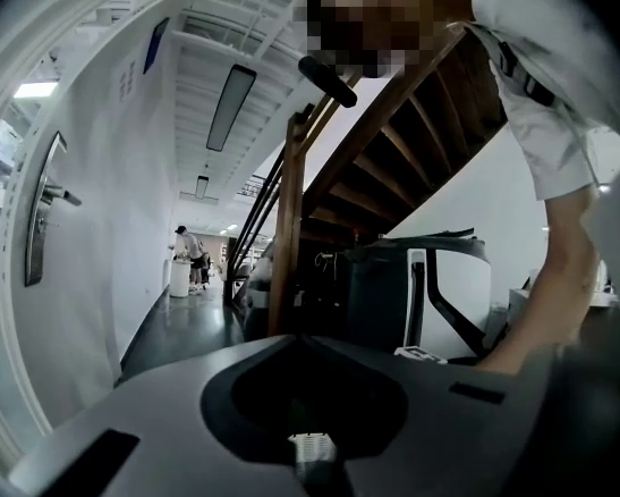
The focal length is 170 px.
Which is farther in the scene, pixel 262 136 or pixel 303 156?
pixel 262 136

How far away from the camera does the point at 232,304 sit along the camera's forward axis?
2.772 m

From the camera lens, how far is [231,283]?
281.1 centimetres

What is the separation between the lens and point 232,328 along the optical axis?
1934mm

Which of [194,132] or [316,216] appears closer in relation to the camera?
[316,216]

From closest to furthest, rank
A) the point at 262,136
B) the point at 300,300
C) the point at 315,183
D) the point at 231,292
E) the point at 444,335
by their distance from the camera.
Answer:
the point at 444,335 → the point at 315,183 → the point at 300,300 → the point at 262,136 → the point at 231,292

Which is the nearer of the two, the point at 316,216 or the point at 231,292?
the point at 316,216

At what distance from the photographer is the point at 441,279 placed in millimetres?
579

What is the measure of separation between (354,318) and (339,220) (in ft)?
3.441

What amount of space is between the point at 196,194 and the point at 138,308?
8.802 ft

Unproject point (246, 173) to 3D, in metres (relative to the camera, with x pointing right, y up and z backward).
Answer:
(-1.063, 1.299, -2.655)

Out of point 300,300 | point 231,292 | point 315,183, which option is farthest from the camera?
point 231,292

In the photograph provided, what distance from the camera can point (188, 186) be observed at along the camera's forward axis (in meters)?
3.452

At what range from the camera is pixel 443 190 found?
5.177 feet

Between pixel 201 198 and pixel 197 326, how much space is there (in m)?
2.872

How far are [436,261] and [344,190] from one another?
0.946 metres

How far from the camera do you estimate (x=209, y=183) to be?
3.359 meters

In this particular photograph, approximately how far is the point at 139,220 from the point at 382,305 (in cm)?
207.7

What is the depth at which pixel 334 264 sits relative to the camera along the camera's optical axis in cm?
163.9

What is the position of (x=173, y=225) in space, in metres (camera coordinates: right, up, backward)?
(-3.431, 0.615, -3.550)

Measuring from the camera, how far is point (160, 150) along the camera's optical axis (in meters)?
1.341

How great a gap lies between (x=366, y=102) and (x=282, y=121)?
1000 mm

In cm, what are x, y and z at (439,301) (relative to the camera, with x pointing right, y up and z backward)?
(50.5, -20.0, -57.1)
